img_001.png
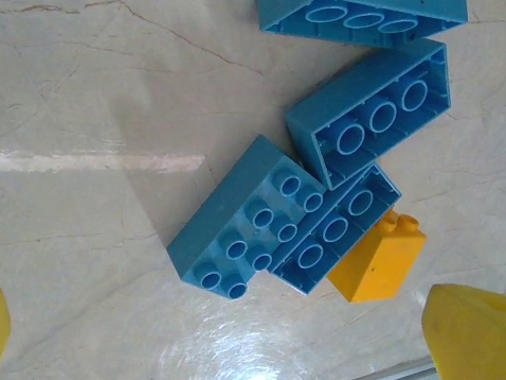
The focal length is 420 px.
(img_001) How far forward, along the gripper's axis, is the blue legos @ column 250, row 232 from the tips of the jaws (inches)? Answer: 2.6 inches.
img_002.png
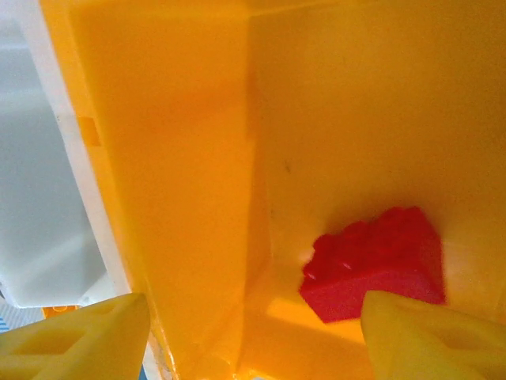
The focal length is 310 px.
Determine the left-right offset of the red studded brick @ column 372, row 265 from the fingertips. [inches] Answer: 1.6 inches right.
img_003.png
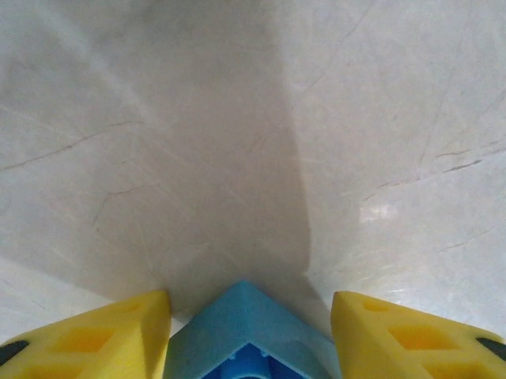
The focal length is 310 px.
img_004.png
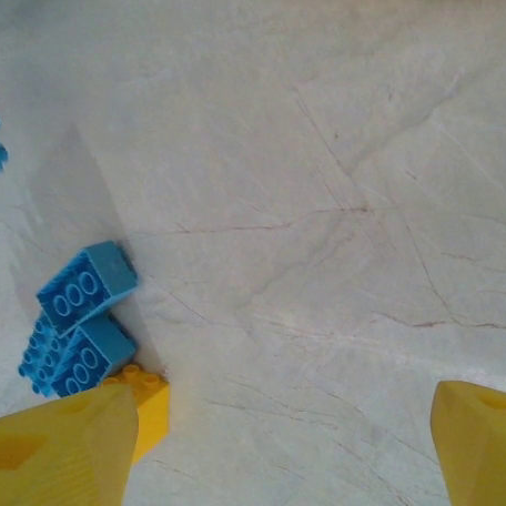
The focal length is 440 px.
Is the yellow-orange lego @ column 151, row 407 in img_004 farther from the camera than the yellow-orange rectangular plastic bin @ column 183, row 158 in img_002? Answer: Yes.
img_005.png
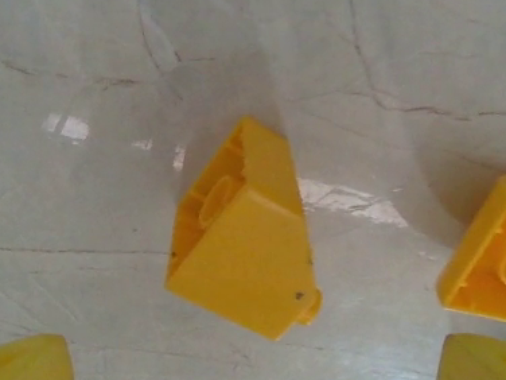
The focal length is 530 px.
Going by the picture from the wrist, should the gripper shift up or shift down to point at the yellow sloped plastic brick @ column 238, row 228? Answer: Up.
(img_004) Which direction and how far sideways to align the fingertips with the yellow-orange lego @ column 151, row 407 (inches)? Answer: 2.9 inches left.
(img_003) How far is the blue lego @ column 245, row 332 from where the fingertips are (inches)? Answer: 0.8 inches.
